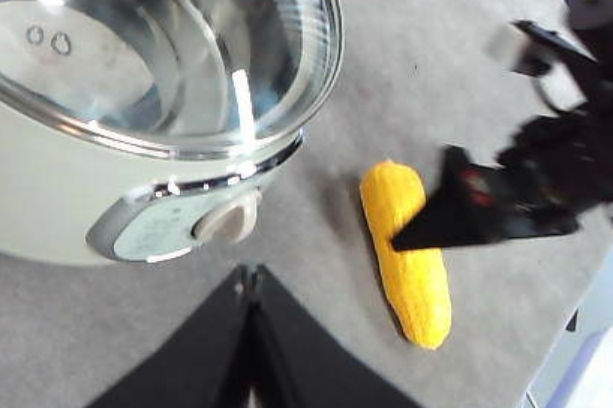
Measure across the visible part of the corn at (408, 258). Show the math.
True size ~ 13.5 cm
Edge pixels: (384, 160), (431, 348)
Size in pixels = sqrt((431 - 384)**2 + (348 - 160)**2) = 194 px
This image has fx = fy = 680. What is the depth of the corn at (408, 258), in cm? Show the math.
Distance = focal length * true size / size in pixels = 680 * 13.5 / 194 = 47.3 cm
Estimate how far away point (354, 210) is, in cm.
50.9
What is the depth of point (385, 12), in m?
0.668
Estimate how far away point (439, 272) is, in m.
0.470
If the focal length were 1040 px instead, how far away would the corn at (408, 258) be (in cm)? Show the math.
Distance = focal length * true size / size in pixels = 1040 * 13.5 / 194 = 72.4 cm
